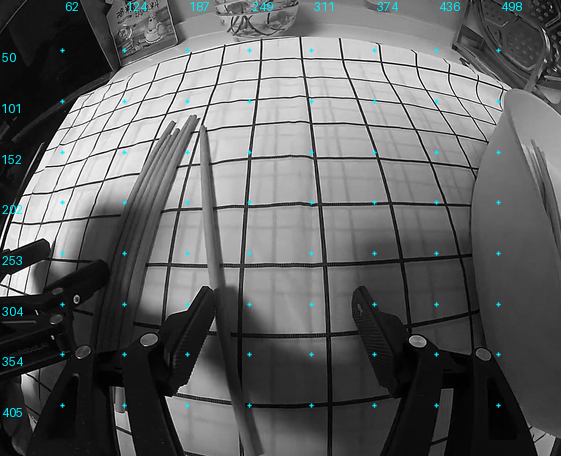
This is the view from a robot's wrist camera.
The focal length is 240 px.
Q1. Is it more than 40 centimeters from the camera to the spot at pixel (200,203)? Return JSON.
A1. {"estimate": false}

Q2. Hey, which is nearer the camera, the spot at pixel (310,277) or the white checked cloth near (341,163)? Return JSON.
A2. {"estimate": "spot at pixel (310,277)"}

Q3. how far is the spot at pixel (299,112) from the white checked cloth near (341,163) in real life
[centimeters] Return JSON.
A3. {"estimate_cm": 6.5}

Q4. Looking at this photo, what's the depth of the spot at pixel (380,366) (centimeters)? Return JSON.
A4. {"estimate_cm": 7.3}

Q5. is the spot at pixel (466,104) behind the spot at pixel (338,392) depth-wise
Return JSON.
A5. {"estimate": true}

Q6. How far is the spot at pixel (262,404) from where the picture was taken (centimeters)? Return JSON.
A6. {"estimate_cm": 10.1}

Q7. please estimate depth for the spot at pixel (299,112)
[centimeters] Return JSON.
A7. {"estimate_cm": 19.0}

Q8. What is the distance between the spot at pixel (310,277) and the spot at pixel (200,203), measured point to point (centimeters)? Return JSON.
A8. {"estimate_cm": 8.6}

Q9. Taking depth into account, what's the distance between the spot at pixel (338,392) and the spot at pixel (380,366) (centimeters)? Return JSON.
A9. {"estimate_cm": 4.5}

